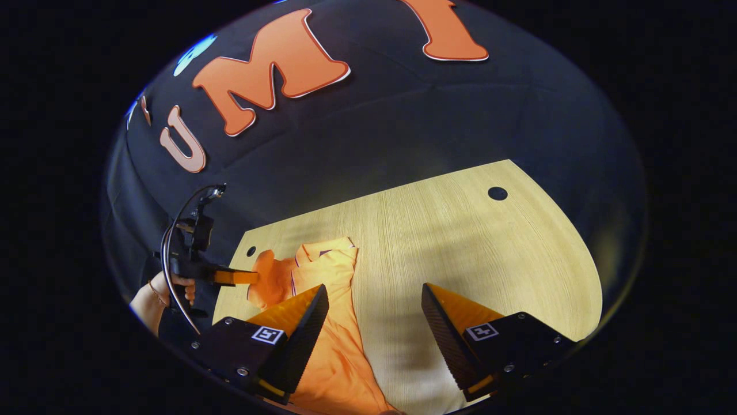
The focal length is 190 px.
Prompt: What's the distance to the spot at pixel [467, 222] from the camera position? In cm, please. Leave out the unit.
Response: 36.8

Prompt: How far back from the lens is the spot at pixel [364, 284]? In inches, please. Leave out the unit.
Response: 14.0

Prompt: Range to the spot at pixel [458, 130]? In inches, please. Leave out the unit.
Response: 14.8

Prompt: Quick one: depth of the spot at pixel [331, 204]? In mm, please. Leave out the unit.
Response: 597

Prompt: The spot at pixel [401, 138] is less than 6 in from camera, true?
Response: no

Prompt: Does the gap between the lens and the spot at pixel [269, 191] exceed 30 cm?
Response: yes

